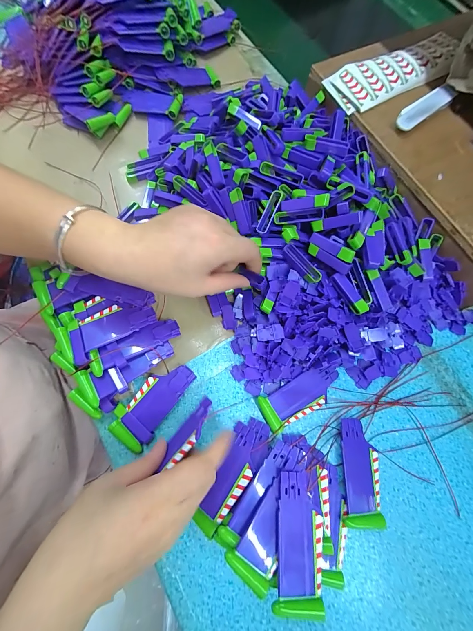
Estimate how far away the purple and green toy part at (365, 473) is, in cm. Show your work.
Edges: (357, 419), (362, 529)
Physical span ≈ 10.4 cm
Apparent span = √((362 − 357)² + (529 − 419)²) = 110 px
Focal length ≈ 260 px
Depth = focal length × physical span / apparent span = 260 × 10.4 / 110 = 24.6 cm
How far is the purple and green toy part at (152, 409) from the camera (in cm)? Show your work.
Edges: (184, 365), (125, 447)
Physical span ≈ 10.1 cm
Apparent span = √((184 − 125)² + (447 − 365)²) = 101 px
Depth = focal length × physical span / apparent span = 260 × 10.1 / 101 = 26.0 cm
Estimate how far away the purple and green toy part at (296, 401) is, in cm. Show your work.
Edges: (262, 417), (337, 374)
Physical span ≈ 8.8 cm
Apparent span = √((337 − 262)² + (417 − 374)²) = 86 px
Depth = focal length × physical span / apparent span = 260 × 8.8 / 86 = 26.6 cm
